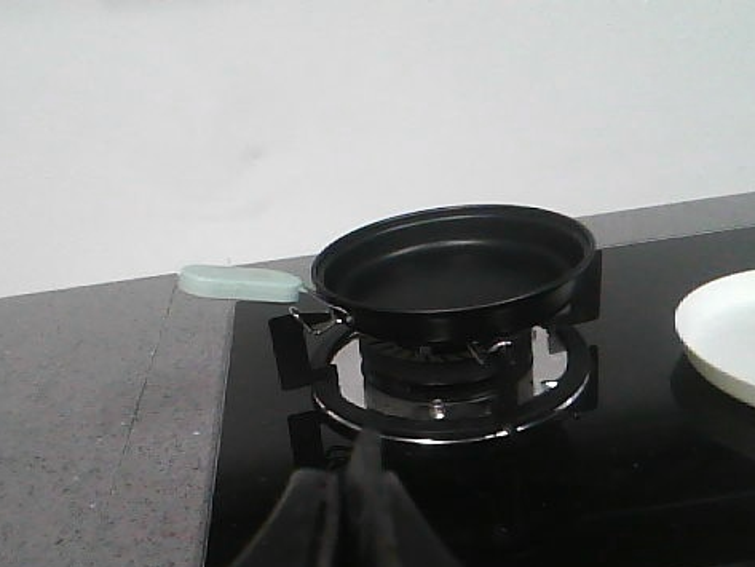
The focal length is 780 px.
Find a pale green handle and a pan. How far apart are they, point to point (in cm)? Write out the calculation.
Pale green handle: pixel (240, 283), depth: about 40.4 cm
Pan: pixel (470, 272), depth: about 51.7 cm
Offset in the image plane: about 13.7 cm
Depth offset = 51.7 - 40.4 = 11.3 cm
Straight-line distance = sqrt(offset in the image plane^2 + depth offset^2) = sqrt(13.7^2 + 11.3^2) = 17.8 cm
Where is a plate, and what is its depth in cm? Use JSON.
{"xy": [751, 326], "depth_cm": 50.6}
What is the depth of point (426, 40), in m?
0.68
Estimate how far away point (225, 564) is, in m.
0.37
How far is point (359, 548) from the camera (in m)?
0.10
